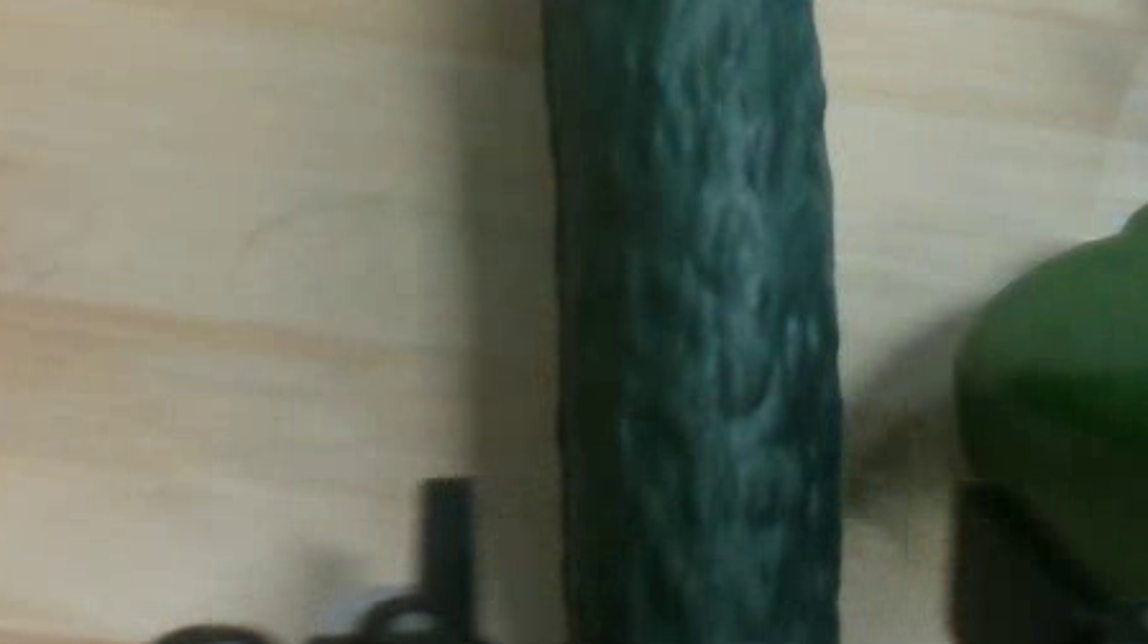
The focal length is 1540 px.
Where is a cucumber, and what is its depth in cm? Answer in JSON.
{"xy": [681, 54], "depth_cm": 18.9}
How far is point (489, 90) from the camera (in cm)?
24.2
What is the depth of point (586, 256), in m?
0.191
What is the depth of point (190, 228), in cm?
23.4
